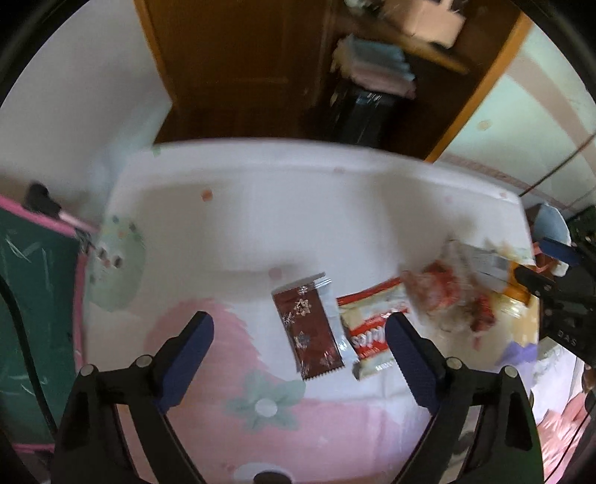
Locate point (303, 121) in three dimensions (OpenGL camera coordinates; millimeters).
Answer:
(35, 711, -1099)

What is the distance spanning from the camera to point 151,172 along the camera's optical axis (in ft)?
0.776

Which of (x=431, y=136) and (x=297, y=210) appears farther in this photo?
(x=431, y=136)

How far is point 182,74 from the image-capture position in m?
0.840

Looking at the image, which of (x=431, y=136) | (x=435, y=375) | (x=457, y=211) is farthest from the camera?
(x=431, y=136)

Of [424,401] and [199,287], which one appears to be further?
[199,287]

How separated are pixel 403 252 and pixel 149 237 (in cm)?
27.3

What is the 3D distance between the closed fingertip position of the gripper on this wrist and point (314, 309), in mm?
69

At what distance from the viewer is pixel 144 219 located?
21.9 cm

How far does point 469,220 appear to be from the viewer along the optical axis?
23.6 centimetres

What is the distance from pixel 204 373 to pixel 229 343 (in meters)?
0.041

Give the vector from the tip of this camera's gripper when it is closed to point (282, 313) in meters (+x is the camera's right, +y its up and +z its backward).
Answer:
(-0.012, -0.018, -0.065)

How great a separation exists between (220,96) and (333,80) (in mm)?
628

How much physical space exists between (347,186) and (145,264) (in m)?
0.233

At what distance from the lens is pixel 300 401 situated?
17.8cm

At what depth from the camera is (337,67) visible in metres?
0.718

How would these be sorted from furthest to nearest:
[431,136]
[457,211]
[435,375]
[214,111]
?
[214,111] > [431,136] > [457,211] > [435,375]

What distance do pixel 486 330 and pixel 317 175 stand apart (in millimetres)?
251

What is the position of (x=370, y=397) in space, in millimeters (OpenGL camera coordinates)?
(70, -138, -180)

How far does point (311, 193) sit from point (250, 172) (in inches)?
2.81

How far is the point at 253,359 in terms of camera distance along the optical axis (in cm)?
18.8

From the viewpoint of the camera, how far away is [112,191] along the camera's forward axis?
0.749 feet

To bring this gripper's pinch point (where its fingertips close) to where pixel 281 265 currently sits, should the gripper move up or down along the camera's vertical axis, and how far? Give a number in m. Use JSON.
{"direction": "up", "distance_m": 0.022}

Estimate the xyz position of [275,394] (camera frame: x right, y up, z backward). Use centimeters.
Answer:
(-1.9, -12.9, -17.9)

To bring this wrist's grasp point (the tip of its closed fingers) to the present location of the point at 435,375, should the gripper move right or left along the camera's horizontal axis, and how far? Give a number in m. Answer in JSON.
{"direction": "right", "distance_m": 0.049}

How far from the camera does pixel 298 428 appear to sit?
0.558 feet

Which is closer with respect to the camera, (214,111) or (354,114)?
(354,114)
